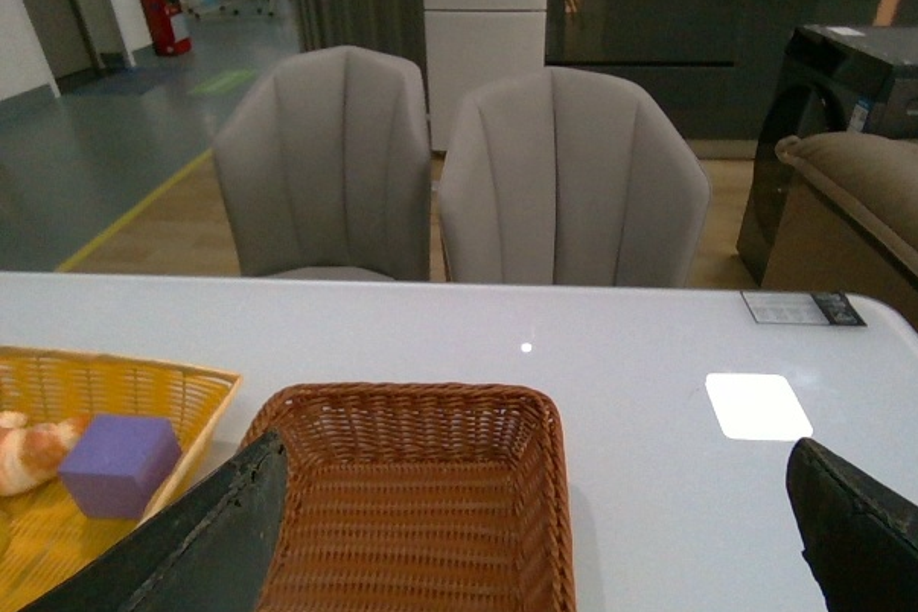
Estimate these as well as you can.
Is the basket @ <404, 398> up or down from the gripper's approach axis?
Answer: down
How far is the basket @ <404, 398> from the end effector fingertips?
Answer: 17 inches
